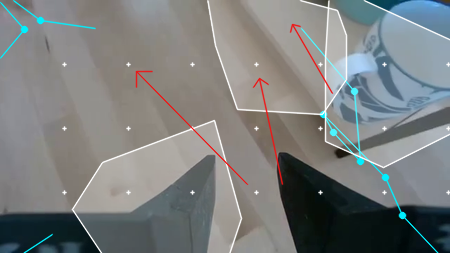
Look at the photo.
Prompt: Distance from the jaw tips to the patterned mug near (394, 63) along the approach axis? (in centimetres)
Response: 7.8 cm

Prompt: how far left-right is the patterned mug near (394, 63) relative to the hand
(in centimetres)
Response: right by 11.5 cm

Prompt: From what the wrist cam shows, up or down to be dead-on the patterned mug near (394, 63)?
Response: up

